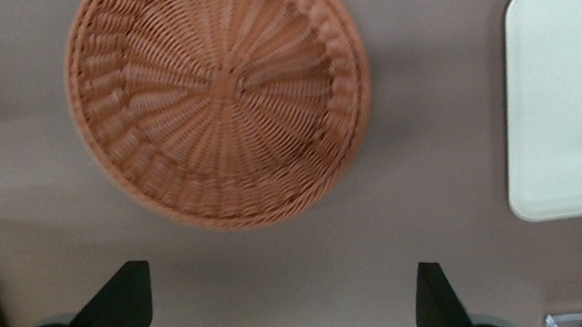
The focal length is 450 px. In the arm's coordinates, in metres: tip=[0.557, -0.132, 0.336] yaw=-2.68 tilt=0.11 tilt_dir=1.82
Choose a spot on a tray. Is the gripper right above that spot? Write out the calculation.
Tray: pixel (581, 94)
Spot straight below the gripper: (315, 90)
Error right in the picture ≈ 0.285 m
Error up in the picture ≈ -0.008 m
Picture right, in the arm's axes = (cos(yaw), sin(yaw)) = (cos(-2.68), sin(-2.68)) = (-0.895, -0.445)
Picture up, in the arm's axes = (-sin(yaw), cos(yaw)) = (0.445, -0.895)
Move = error right × picture right + error up × picture up = 0.285 × (-0.895, -0.445) + (-0.008) × (0.445, -0.895) = (-0.259, -0.120) m
New position = tip + move = (0.557, -0.132) + (-0.259, -0.120) = (0.298, -0.252) m
Length of the move = √((-0.259)² + (-0.120)²) = 0.285 m
Lined up (within 0.02 m)? 0.285 ≥ 0.02, so no
